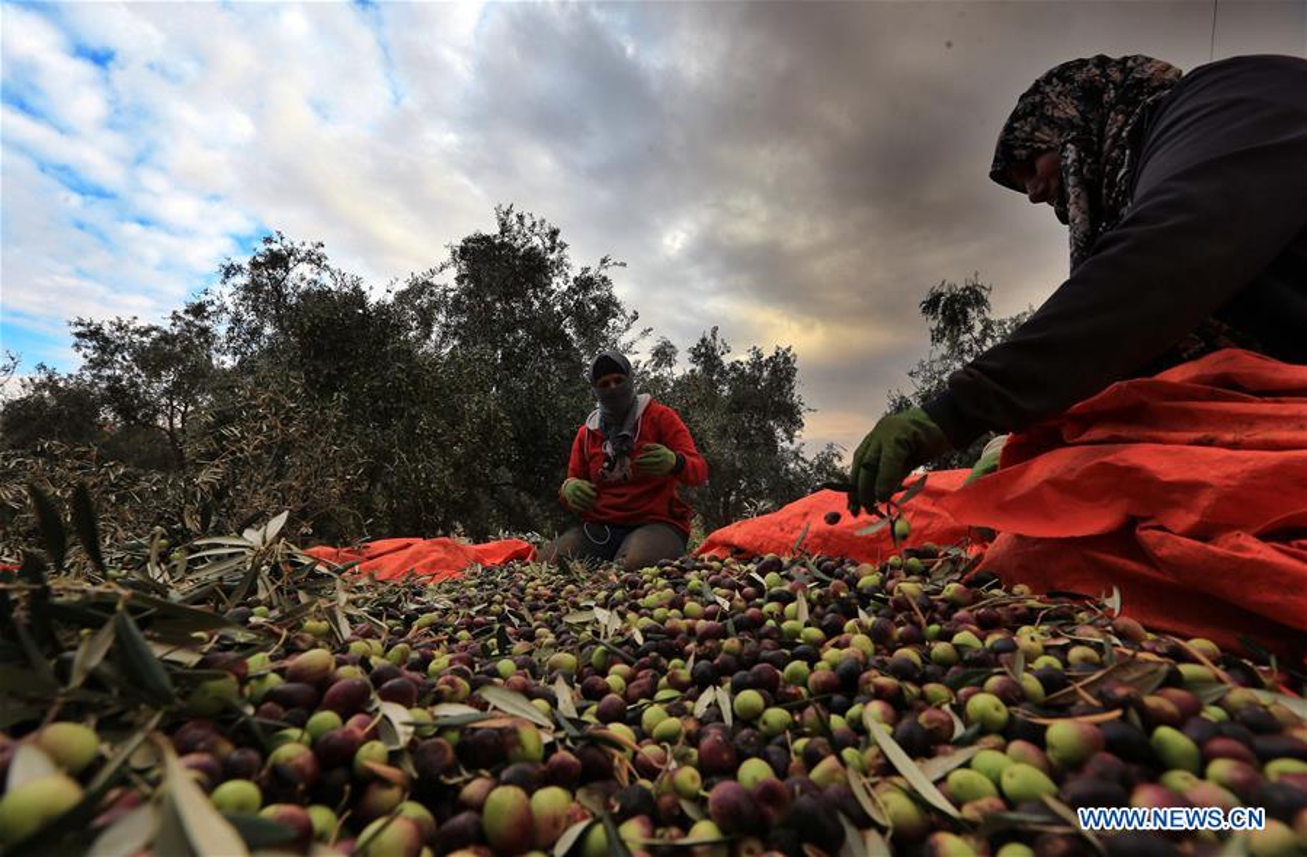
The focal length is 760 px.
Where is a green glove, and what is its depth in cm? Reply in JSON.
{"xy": [893, 456], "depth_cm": 116.8}
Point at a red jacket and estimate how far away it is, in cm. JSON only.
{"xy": [637, 485], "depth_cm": 289.1}
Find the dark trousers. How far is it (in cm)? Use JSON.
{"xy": [618, 544], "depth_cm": 283.6}
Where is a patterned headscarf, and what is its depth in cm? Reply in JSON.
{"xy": [1085, 137], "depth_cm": 146.1}
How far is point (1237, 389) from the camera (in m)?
1.126
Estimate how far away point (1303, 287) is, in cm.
114.2
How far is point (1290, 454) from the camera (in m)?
1.000
